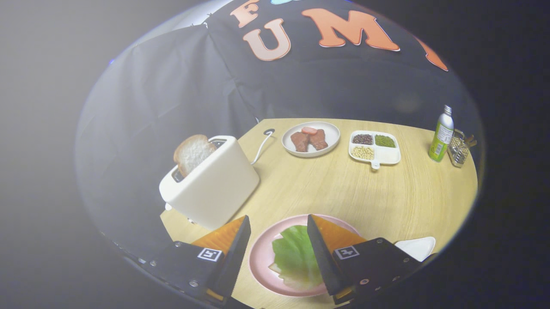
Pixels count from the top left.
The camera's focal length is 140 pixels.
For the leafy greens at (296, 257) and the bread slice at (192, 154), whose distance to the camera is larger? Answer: the bread slice
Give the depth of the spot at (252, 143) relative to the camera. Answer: 61.6 cm
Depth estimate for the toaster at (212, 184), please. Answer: 26.0 cm
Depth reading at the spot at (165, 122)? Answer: 61.2 cm
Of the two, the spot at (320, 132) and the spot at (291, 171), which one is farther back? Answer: the spot at (320, 132)
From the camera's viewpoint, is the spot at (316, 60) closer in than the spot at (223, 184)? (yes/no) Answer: no
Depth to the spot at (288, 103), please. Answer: 80.9 cm
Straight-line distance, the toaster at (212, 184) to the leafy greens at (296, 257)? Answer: 22.7 cm
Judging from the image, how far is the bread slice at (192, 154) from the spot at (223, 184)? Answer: 10.1 cm
